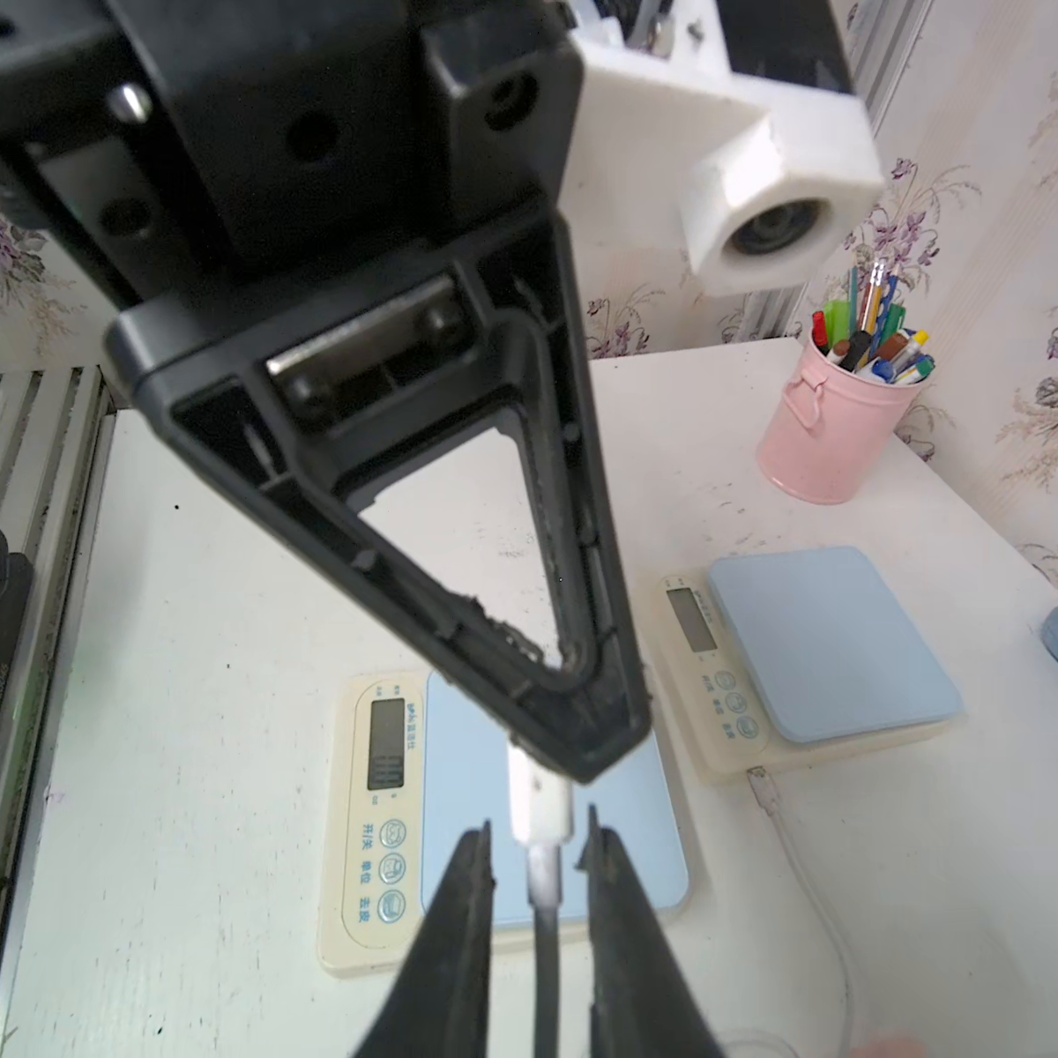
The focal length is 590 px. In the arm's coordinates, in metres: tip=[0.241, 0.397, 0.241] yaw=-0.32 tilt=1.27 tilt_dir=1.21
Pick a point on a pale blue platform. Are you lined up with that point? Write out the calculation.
Pale blue platform: at (846, 670)
Going straight down, the gripper lands at: (536, 864)
Gap right in the image ≈ 0.214 m
Gap up in the image ≈ 0.174 m
Image right, in the arm's axes = (cos(yaw), sin(yaw)) = (cos(-0.32), sin(-0.32)) = (0.949, -0.315)
Image up, in the arm's axes = (-sin(yaw), cos(yaw)) = (0.315, 0.949)
Move = gap right · image right + gap up · image up = 0.214 · (0.949, -0.315) + 0.174 · (0.315, 0.949) = (0.258, 0.098) m
Goal = tip + move = (0.241, 0.397) + (0.258, 0.098) = (0.499, 0.495) m
Length of the move = √(0.258² + 0.098²) = 0.276 m
Lined up (within 0.02 m)? 0.276 ≥ 0.02, so no
